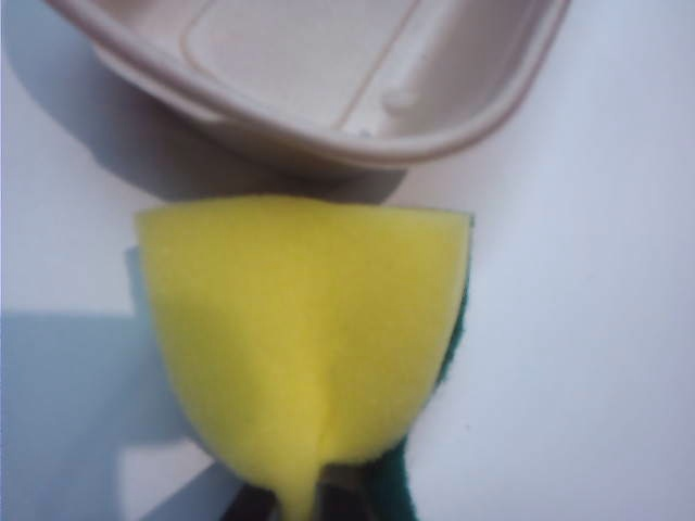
**How far away does the point at (214,488) sit from the point where this was shot? No need to be exact.**
Roughly 11 centimeters from the viewpoint.

**I'd like to know which is nearer the camera: the point at (470,149) or the point at (162,160).**
The point at (162,160) sits closer.

**Work out how far the point at (247,286) is from the camera's viewpoint. No need to be exact.**
I'd estimate 10 centimeters.

**Distance, the point at (382,259) to the point at (214,488)? No need to be exact.**
It comes to 6 centimeters.

**How far does the camera sit from the point at (43,274)? No need to be exact.**
11 centimeters.

**What's the depth to the point at (382,259)? No need to be exact.**
Roughly 11 centimeters.

